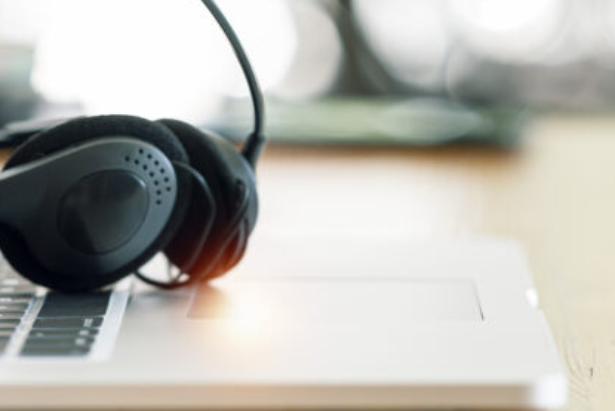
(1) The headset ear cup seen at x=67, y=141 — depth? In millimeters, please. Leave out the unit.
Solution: 417
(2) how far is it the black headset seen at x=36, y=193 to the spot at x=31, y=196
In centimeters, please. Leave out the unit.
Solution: 0.1
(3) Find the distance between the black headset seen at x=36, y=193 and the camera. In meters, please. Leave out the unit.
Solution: 0.406
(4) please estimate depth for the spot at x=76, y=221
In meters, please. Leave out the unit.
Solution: 0.407
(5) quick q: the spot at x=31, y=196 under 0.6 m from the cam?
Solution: yep
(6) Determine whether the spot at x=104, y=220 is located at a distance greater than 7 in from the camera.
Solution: yep
